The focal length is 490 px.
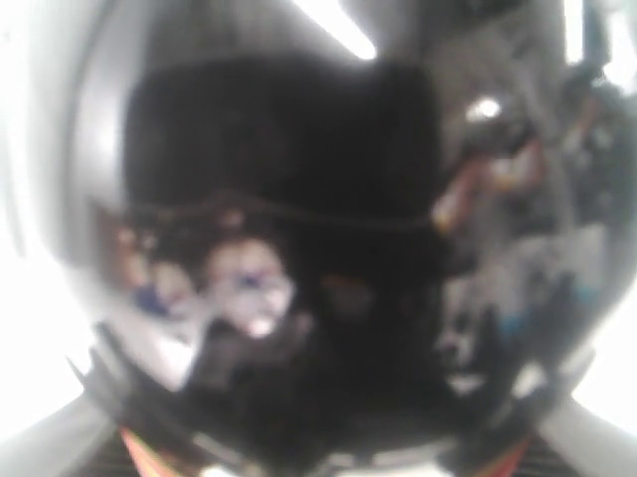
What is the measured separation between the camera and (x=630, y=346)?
0.929 feet

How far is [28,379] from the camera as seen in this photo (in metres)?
0.304

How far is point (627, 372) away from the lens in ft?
0.887
